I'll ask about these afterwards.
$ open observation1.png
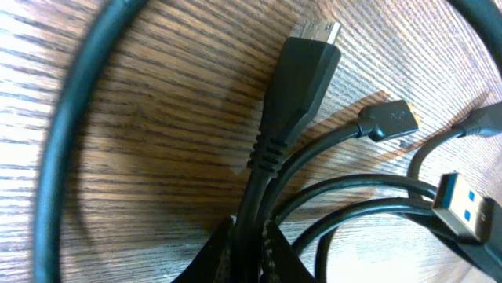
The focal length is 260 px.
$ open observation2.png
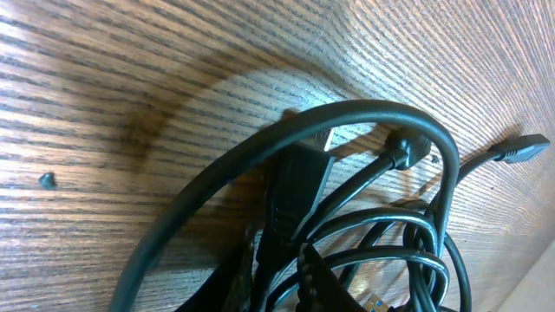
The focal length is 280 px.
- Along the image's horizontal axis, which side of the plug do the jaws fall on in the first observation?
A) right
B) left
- B)
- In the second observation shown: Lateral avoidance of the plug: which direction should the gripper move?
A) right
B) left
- B)
